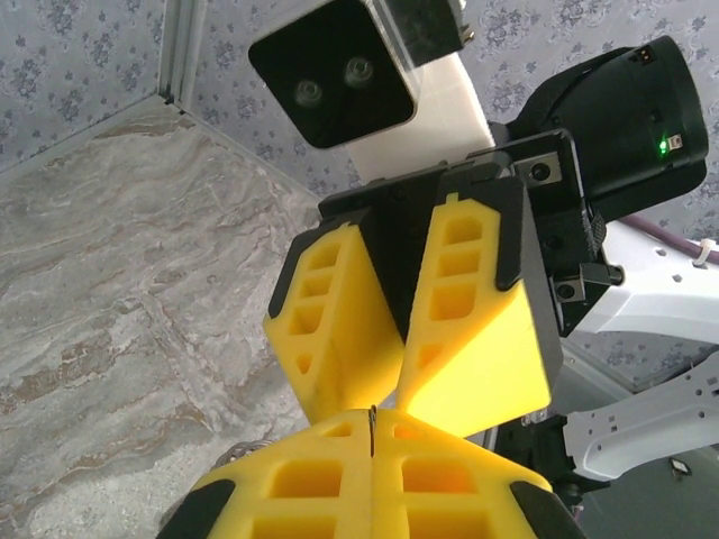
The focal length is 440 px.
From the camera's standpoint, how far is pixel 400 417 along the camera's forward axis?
3.36 inches

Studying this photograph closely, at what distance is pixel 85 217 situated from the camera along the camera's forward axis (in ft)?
1.816

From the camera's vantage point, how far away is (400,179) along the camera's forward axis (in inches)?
5.93

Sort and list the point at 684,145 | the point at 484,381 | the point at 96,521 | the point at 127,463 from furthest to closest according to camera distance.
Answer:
the point at 127,463 > the point at 96,521 > the point at 684,145 > the point at 484,381

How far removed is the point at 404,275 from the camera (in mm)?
166

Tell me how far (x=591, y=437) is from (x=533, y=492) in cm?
47.9

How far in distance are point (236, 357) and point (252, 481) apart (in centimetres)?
49.8

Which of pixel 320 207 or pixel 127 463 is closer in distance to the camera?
pixel 320 207

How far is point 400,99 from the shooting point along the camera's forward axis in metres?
0.132

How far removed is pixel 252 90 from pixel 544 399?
2.456 ft

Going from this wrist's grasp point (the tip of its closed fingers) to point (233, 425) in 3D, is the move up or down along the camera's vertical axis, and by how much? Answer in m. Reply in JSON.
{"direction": "down", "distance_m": 0.138}

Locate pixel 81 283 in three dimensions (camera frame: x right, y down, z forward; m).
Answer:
(-0.328, 0.015, 0.505)

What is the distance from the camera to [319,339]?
112mm

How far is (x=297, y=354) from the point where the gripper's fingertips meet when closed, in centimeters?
3.0

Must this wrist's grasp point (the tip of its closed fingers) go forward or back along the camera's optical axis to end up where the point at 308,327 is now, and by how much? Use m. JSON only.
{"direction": "forward", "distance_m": 0.032}

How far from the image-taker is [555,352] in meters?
0.118

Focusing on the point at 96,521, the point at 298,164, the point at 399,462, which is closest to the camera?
the point at 399,462

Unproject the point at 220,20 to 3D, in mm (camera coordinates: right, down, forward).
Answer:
(-223, -385, 674)

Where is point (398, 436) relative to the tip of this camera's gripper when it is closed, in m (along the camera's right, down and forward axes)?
(0.005, -0.005, -0.013)

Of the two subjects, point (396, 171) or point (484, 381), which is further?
point (396, 171)

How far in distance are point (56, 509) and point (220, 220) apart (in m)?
0.386

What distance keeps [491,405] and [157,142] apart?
2.318ft

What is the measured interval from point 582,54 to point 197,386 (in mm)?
606

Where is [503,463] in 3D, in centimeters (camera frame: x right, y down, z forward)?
(2.2, 3.0, 6.8)

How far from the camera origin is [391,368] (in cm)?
14.3

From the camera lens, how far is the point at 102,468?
0.417m

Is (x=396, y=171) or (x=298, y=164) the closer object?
(x=396, y=171)
